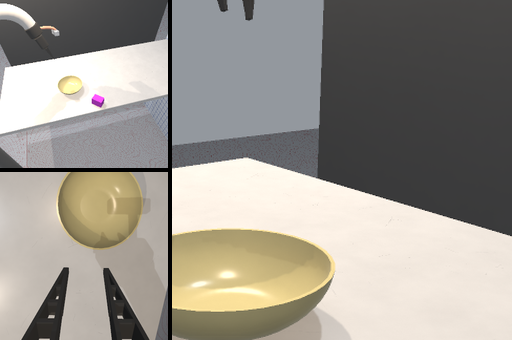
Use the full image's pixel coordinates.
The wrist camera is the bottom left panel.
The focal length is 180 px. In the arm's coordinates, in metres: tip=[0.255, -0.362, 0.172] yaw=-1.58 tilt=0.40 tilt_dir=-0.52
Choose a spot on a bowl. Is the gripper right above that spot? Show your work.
Bowl: pixel (99, 203)
Where the gripper would land: (62, 234)
Error right in the picture ≈ 0.070 m
Error up in the picture ≈ 0.060 m
Picture right, in the arm's axes = (cos(yaw), sin(yaw)) = (cos(-1.58), sin(-1.58)) = (-0.009, -1.000)
Picture up, in the arm's axes = (-sin(yaw), cos(yaw)) = (1.000, -0.009)
Move = error right · picture right + error up · picture up = 0.070 · (-0.009, -1.000) + 0.060 · (1.000, -0.009) = (0.059, -0.071) m
Goal = tip + move = (0.255, -0.362) + (0.059, -0.071) = (0.314, -0.433) m
Distance to move = √(0.059² + (-0.071)²) = 0.092 m
Lined up (within 0.02 m)? 0.092 ≥ 0.02, so no
